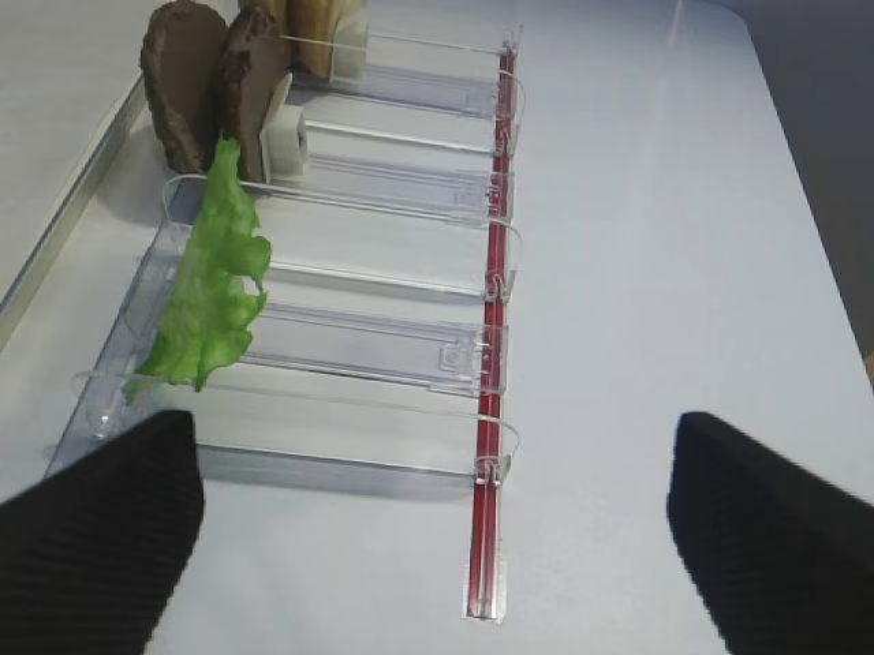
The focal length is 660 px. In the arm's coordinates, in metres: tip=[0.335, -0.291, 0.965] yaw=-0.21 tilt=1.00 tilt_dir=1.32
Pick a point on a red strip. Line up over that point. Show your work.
Red strip: pixel (484, 549)
Spot straight below the gripper: (407, 647)
Gap right in the picture ≈ 0.031 m
Gap up in the picture ≈ 0.037 m
Picture right, in the arm's axes = (cos(yaw), sin(yaw)) = (cos(-0.21), sin(-0.21)) = (0.978, -0.208)
Picture up, in the arm's axes = (-sin(yaw), cos(yaw)) = (0.208, 0.978)
Move = gap right × picture right + gap up × picture up = 0.031 × (0.978, -0.208) + 0.037 × (0.208, 0.978) = (0.038, 0.030) m
Target = tip + move = (0.335, -0.291) + (0.038, 0.030) = (0.373, -0.261) m
Length of the move = √(0.038² + 0.030²) = 0.048 m
Lined up to begin with (within 0.02 m)? 0.048 ≥ 0.02, so no
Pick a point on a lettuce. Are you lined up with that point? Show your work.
Lettuce: pixel (205, 335)
Spot straight below the gripper: (407, 647)
Gap right in the picture ≈ -0.082 m
Gap up in the picture ≈ 0.095 m
Picture right, in the arm's axes = (cos(yaw), sin(yaw)) = (cos(-0.21), sin(-0.21)) = (0.978, -0.208)
Picture up, in the arm's axes = (-sin(yaw), cos(yaw)) = (0.208, 0.978)
Move = gap right × picture right + gap up × picture up = -0.082 × (0.978, -0.208) + 0.095 × (0.208, 0.978) = (-0.060, 0.110) m
Target = tip + move = (0.335, -0.291) + (-0.060, 0.110) = (0.275, -0.181) m
Length of the move = √((-0.060)² + 0.110²) = 0.125 m
Lined up (within 0.02 m)? 0.125 ≥ 0.02, so no
